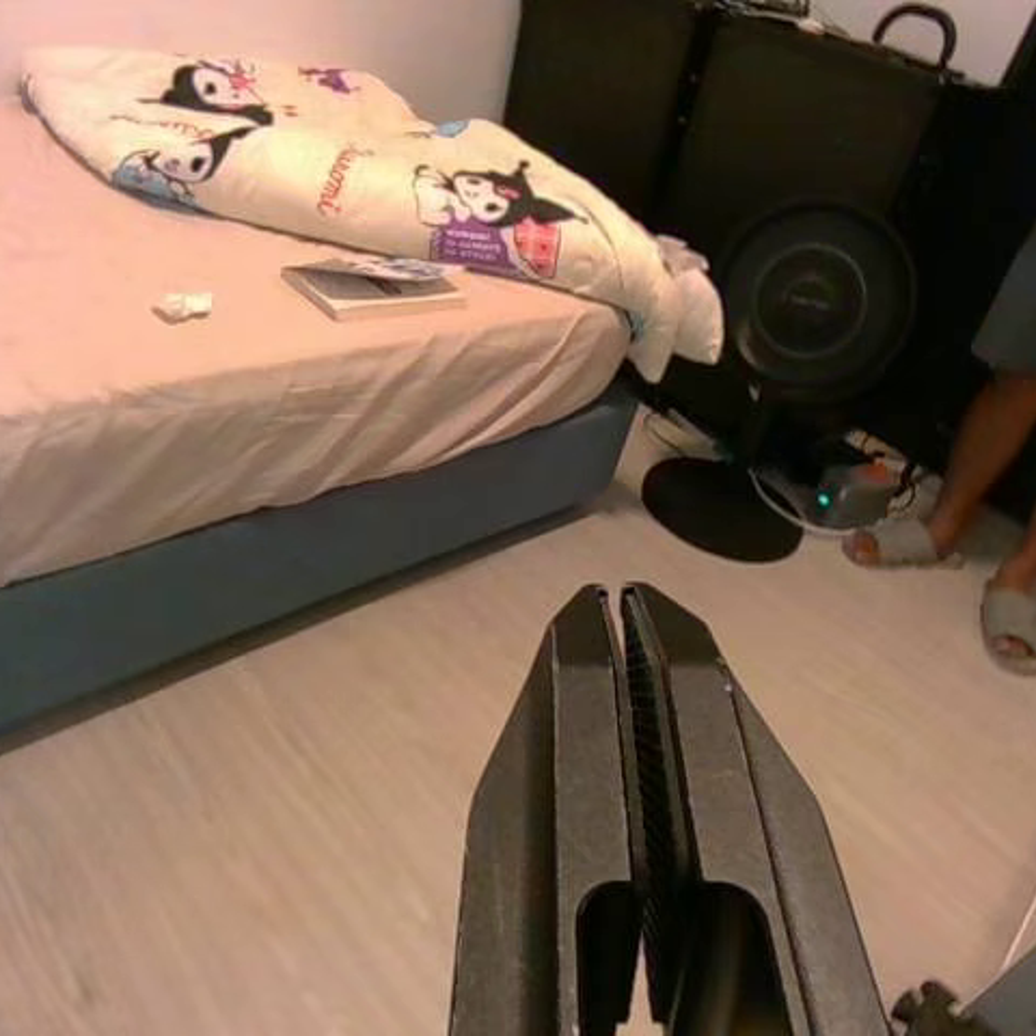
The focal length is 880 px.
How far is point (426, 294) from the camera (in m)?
1.14
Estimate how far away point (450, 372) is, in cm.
111.3
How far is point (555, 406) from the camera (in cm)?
130.1
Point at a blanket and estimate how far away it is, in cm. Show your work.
Position in the image: (303, 150)
Endpoints: (30, 54), (716, 300)
Apparent span = √((716 - 30)² + (300 - 54)²) = 729 px
Real span ≈ 111.1 cm
Depth = focal length · real span / apparent span = 880 · 111.1 / 729 = 134.1 cm
